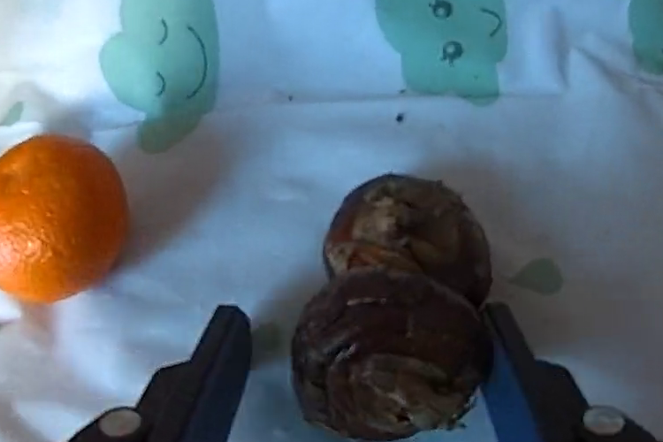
the dark brown fruit seen at (389, 350) or the orange seen at (50, 206) nearer camera:
dark brown fruit
grip width for the dark brown fruit seen at (389, 350) (m):
0.038
d(the dark brown fruit seen at (389, 350), the orange seen at (50, 206)) (m):
0.088
